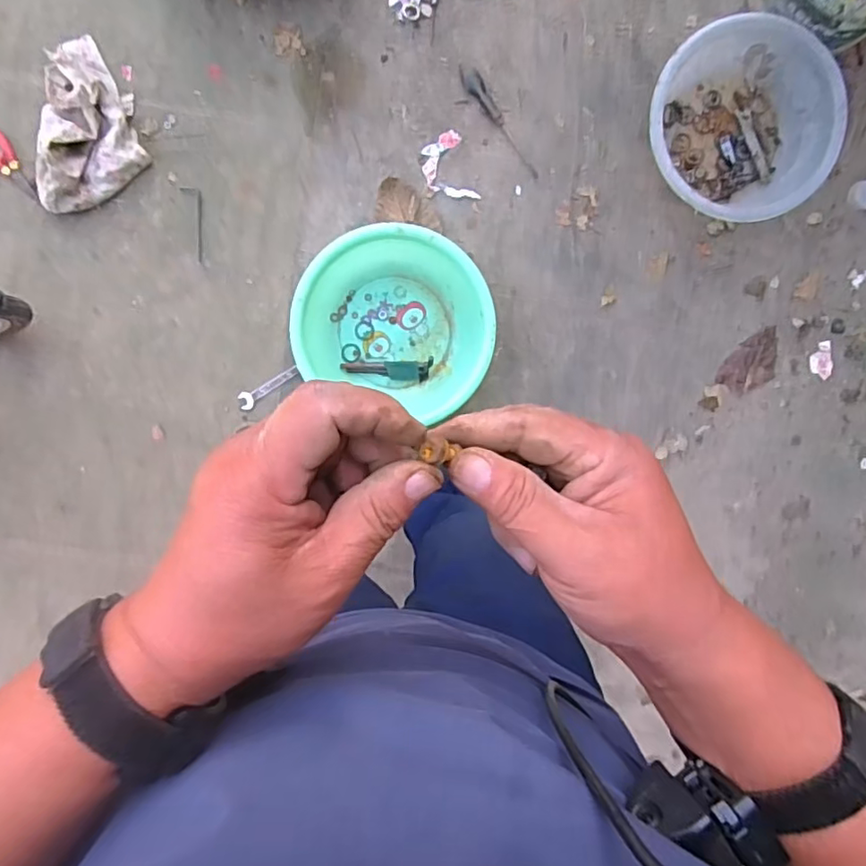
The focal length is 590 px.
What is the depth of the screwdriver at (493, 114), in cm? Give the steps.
Opposite edges: (464, 64), (532, 177)
Physical size across the view ≈ 24.6 cm
Apparent size = √((532 - 464)² + (177 - 64)²) = 132 px
Depth = focal length · physical size / apparent size = 590 · 24.6 / 132 = 110.0 cm
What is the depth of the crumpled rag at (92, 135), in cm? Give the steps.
Opposite edges: (88, 34), (88, 210)
Physical size across the view ≈ 30.5 cm
Apparent size = 210 - 34 = 176 px
Depth = focal length · physical size / apparent size = 590 · 30.5 / 176 = 102.2 cm
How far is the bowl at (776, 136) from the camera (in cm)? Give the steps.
Opposite edges: (749, 11), (749, 223)
Physical size across the view ≈ 38.6 cm
Apparent size = 223 - 11 = 212 px
Depth = focal length · physical size / apparent size = 590 · 38.6 / 212 = 107.4 cm
